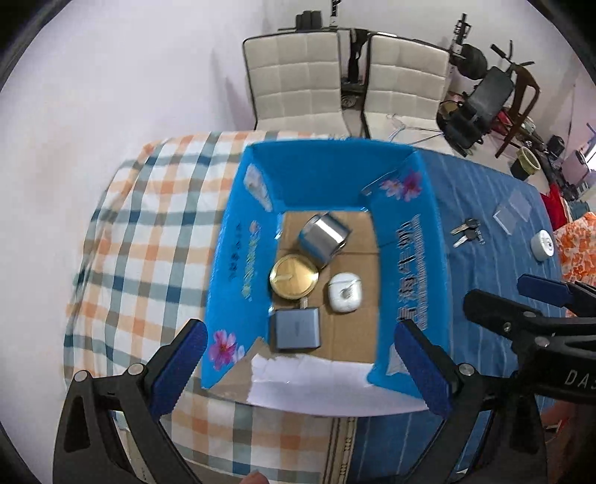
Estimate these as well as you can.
(1) Any box in view?
Solution: Yes
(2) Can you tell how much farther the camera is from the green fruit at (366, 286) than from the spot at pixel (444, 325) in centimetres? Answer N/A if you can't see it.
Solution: N/A
(3) Depth check: is the spot at pixel (400, 106) in front of the charger from the camera's point of view? Answer N/A if you can't see it.
Solution: No
